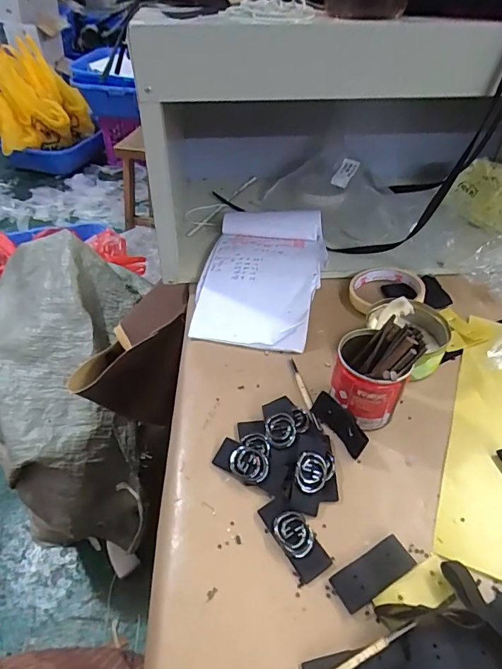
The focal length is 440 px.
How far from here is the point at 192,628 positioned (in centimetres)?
28.5

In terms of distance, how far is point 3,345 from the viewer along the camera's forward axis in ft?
2.856

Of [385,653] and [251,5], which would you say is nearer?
[385,653]

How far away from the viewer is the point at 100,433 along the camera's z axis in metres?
0.795

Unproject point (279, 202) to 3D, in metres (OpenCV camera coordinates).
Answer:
(0.049, -0.226, 0.746)

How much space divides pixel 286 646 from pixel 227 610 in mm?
44

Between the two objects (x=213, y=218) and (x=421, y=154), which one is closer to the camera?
(x=213, y=218)

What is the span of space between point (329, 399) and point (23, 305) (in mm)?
766

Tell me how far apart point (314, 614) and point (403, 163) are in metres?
0.748

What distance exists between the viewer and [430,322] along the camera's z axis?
1.598 ft

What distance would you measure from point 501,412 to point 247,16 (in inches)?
18.82

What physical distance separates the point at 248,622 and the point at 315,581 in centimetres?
5.4

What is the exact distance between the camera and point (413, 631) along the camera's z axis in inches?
10.84

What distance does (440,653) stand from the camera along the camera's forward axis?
267 mm

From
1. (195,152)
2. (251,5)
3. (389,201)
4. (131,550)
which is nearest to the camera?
(251,5)

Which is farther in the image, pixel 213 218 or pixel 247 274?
pixel 213 218

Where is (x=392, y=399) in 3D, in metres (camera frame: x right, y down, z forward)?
(0.122, 0.056, 0.376)

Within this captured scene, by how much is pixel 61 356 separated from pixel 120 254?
0.801 m

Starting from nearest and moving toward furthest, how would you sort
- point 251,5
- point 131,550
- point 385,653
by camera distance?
point 385,653 < point 251,5 < point 131,550

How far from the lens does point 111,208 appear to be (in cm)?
235.6

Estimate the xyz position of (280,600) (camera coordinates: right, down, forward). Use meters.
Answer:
(0.020, 0.183, 0.299)

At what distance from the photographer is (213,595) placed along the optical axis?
299 mm

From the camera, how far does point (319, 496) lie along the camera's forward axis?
0.349 metres
